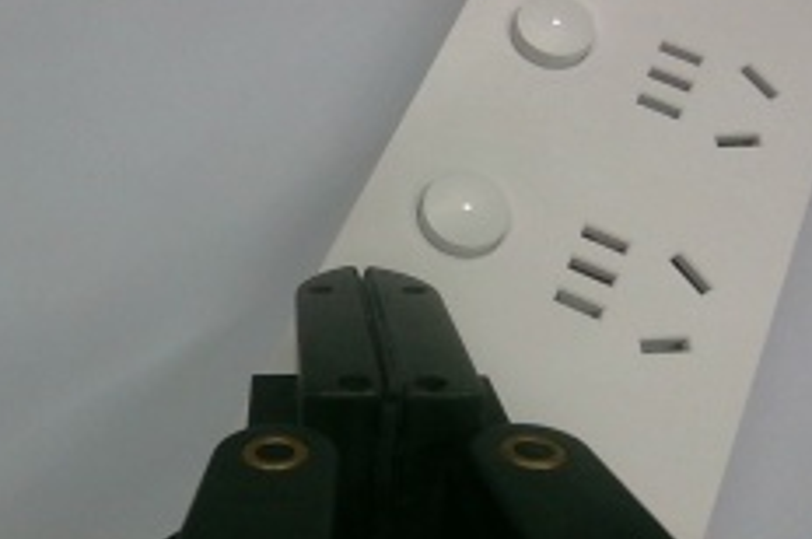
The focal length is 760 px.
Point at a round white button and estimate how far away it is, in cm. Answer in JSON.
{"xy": [551, 29], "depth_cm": 13.7}
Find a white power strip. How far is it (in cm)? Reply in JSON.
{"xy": [589, 187], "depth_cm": 12.8}
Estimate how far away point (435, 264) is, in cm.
12.3
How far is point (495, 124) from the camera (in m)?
0.13
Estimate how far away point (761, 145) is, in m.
0.13
